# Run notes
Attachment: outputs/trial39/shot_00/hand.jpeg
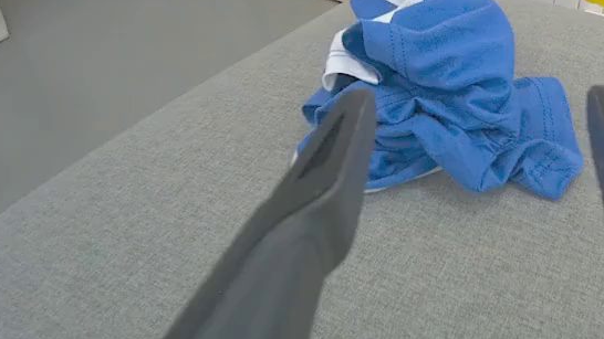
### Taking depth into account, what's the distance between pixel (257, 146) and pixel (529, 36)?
237 millimetres

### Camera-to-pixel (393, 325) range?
247 millimetres

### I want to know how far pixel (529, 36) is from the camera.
413 millimetres

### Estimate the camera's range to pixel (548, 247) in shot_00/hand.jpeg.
253 millimetres

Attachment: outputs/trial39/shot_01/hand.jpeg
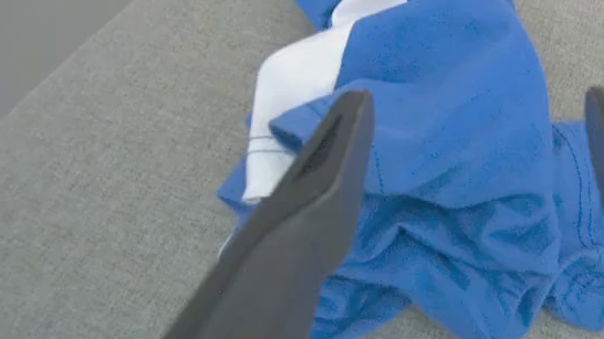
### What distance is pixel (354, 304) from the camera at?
210 millimetres

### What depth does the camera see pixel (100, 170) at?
278 millimetres

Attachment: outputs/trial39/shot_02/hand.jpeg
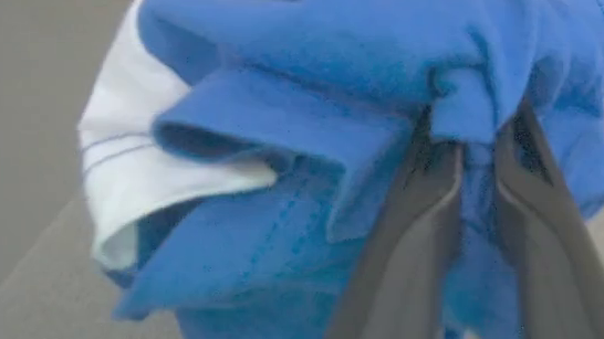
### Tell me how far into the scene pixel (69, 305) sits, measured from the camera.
343 millimetres

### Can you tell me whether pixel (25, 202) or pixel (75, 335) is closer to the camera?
Pixel (75, 335)

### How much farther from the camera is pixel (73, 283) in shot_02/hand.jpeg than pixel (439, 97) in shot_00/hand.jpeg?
67 millimetres

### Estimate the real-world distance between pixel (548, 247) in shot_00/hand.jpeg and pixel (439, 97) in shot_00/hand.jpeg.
95 millimetres

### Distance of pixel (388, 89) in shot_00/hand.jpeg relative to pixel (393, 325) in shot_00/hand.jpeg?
118 millimetres

